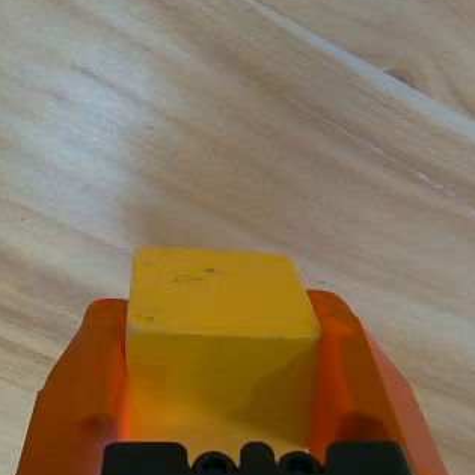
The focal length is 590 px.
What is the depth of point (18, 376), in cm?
19.9
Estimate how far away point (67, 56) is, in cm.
15.5
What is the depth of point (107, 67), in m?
0.156
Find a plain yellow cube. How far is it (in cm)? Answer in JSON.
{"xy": [222, 321], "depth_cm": 12.3}
